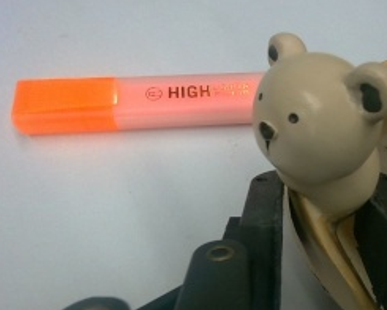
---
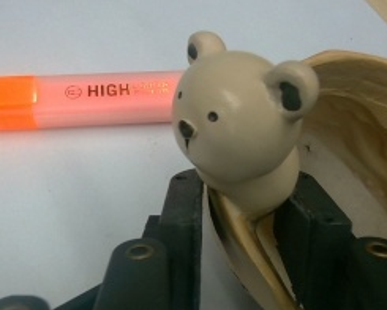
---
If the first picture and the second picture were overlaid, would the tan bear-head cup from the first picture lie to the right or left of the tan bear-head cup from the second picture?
right
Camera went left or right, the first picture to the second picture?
right
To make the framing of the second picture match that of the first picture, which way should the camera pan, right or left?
left
